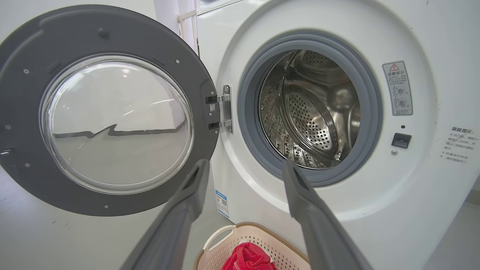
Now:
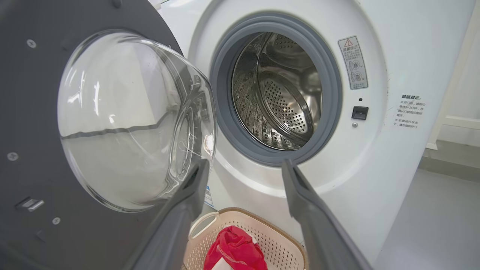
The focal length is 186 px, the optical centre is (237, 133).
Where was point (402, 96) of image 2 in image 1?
[453, 128]
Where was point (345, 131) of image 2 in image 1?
[382, 157]
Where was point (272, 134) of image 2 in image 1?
[294, 148]
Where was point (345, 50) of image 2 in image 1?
[389, 74]
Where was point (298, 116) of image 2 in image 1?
[322, 132]
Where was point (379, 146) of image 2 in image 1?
[420, 178]
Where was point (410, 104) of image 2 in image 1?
[460, 137]
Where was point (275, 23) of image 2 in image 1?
[314, 42]
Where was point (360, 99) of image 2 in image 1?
[402, 126]
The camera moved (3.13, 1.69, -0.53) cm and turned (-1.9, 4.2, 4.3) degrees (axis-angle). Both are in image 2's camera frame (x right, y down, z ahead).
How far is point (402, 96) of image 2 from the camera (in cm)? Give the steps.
Same point in image 1: (453, 128)
Lens distortion: too large to triangulate
Estimated depth ≈ 24.7 cm
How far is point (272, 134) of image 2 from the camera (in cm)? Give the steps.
Same point in image 1: (294, 148)
Lens distortion: small
Without the rotation = (294, 148) rotated by (1.9, -4.2, -4.3) degrees = (280, 138)
Shift in x = 280 - 272 = 8 px, too small to triangulate
Estimated depth ≈ 74.8 cm
